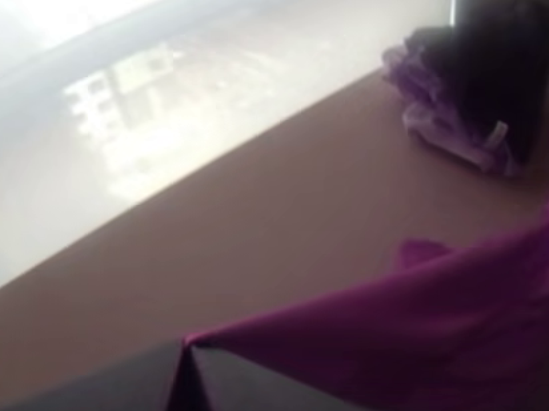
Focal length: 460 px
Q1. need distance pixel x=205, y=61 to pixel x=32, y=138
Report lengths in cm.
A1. About 33 cm

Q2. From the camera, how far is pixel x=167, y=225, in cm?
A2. About 64 cm

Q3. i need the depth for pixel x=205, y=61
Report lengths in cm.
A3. About 79 cm

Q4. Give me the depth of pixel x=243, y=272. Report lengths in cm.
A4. About 57 cm

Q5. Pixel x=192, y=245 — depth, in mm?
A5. About 612 mm

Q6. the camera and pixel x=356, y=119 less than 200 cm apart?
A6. Yes

